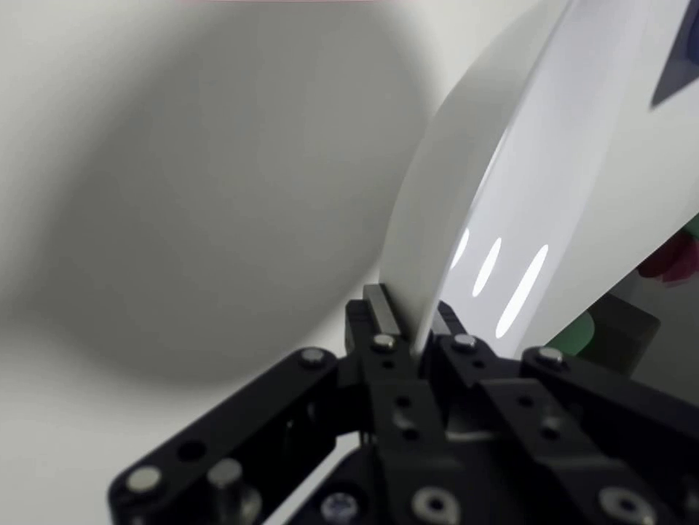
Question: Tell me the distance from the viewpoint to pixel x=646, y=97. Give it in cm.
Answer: 52 cm.

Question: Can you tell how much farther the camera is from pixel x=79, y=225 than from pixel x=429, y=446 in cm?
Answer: 9 cm.

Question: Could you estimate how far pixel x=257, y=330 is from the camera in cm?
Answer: 29 cm.

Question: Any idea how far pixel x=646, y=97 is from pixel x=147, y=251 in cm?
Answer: 52 cm.

